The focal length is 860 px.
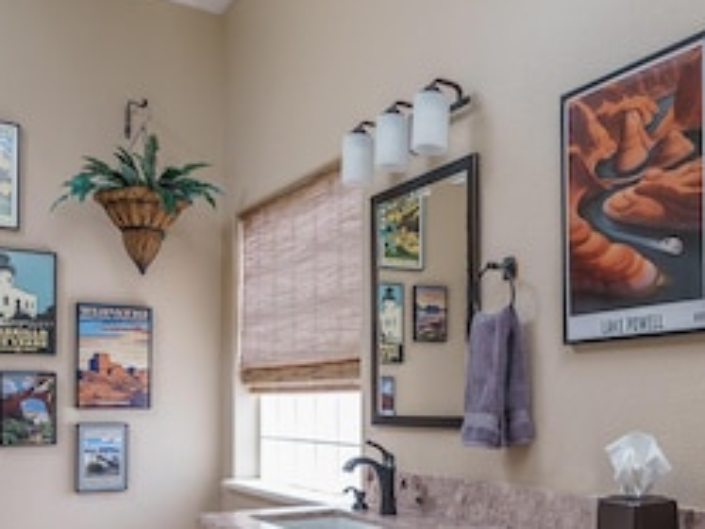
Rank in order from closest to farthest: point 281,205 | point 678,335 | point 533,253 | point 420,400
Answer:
1. point 678,335
2. point 533,253
3. point 420,400
4. point 281,205

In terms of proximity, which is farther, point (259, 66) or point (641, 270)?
point (259, 66)

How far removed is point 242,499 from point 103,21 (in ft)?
7.90

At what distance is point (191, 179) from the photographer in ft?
14.6

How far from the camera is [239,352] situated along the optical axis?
14.7 ft

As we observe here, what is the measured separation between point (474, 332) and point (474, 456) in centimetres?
40

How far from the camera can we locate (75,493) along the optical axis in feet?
13.9

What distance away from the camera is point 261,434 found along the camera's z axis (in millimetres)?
4464

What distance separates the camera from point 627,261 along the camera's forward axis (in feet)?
6.61

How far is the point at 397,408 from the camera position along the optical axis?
2.99m

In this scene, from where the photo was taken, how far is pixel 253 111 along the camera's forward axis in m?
4.47

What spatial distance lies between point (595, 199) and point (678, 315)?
0.41m

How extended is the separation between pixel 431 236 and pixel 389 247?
29cm

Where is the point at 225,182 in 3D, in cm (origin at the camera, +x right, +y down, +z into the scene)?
(-62, -40, 475)

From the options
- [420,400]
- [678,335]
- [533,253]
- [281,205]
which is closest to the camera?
[678,335]

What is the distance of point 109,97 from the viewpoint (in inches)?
181

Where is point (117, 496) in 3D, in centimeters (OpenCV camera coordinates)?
(-111, 114, 431)

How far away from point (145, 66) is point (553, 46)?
2.83m

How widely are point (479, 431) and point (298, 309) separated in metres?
1.68

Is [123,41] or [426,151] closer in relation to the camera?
[426,151]

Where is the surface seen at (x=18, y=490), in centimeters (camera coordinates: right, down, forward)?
(-149, 105, 413)

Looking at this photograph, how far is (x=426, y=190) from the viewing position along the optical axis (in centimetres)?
290

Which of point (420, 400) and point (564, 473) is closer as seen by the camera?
point (564, 473)
